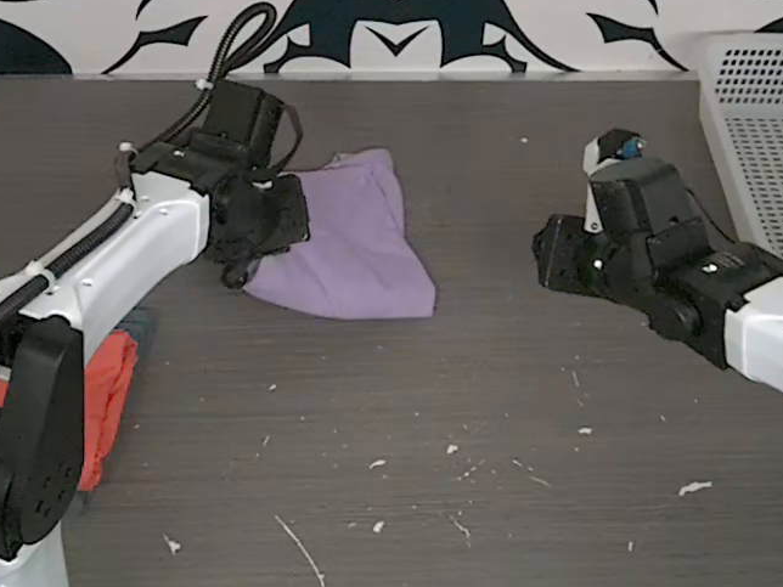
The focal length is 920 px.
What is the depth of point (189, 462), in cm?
90.8
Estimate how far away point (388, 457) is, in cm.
90.6
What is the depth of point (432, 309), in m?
0.999
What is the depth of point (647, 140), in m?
1.173
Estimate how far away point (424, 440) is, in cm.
92.0
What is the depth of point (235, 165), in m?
0.699
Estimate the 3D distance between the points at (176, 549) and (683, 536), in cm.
47.6
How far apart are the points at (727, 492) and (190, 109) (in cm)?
62.1
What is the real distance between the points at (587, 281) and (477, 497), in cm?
25.8
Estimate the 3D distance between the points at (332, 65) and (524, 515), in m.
0.646
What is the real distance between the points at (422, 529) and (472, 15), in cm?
65.2
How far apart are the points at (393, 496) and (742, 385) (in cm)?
39.1
